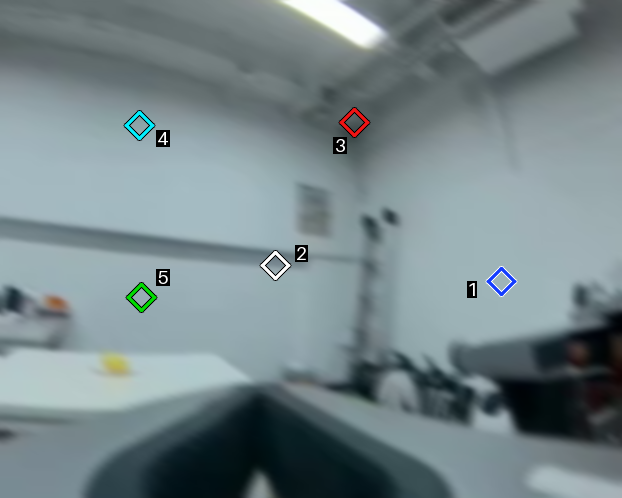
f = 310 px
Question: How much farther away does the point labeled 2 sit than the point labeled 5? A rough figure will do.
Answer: 82 cm.

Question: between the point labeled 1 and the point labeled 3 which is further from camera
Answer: The point labeled 3.

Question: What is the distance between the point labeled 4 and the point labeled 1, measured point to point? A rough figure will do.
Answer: 329 cm.

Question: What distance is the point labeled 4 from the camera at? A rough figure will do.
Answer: 221 cm.

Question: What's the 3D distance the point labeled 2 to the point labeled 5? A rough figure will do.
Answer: 132 cm.

